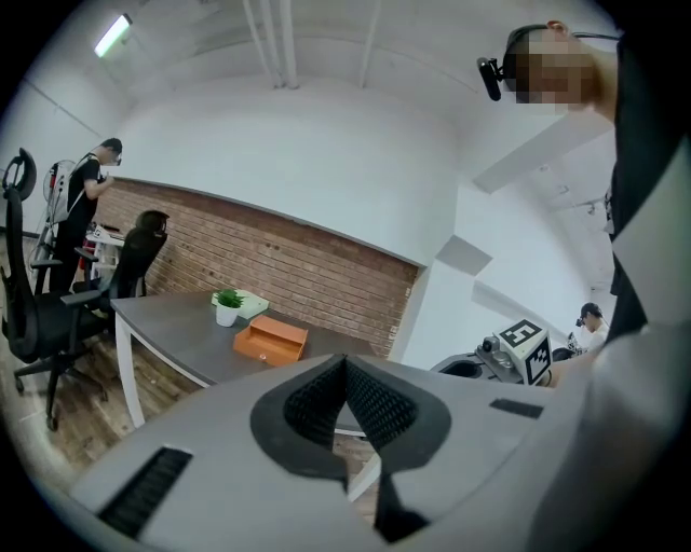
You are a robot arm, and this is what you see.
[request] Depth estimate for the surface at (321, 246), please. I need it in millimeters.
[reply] 1190 millimeters
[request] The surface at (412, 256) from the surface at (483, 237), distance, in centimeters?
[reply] 54.3 centimeters
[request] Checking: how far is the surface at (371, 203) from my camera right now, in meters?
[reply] 1.096 meters
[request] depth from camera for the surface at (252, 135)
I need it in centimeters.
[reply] 100.6 centimeters
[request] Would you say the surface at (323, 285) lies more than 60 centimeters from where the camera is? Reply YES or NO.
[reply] YES
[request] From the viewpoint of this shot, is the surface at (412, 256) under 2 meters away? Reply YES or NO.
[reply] YES
